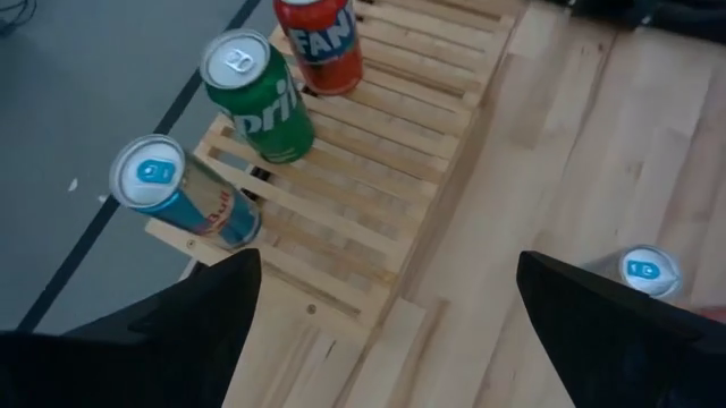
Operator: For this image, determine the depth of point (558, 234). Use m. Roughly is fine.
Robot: About 0.49 m.
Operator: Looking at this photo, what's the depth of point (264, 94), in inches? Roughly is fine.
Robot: About 11 in.
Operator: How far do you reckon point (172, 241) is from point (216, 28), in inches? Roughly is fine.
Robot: About 69 in.
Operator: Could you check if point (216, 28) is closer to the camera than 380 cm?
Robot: Yep.
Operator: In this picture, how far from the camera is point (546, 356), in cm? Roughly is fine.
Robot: About 44 cm.
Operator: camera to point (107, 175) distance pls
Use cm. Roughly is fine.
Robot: About 158 cm.
